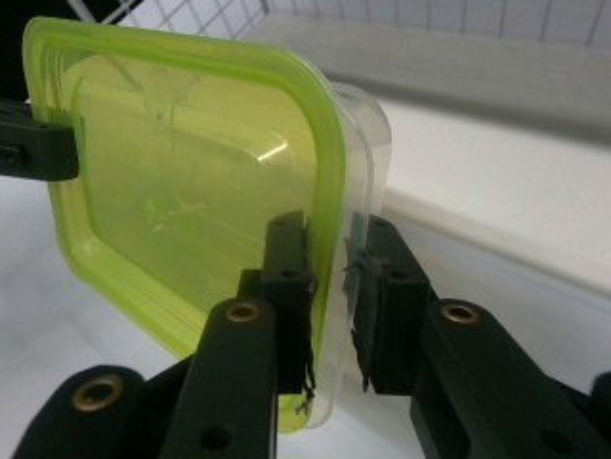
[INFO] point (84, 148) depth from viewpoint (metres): 0.177
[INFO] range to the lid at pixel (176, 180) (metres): 0.163
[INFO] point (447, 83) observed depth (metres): 0.271
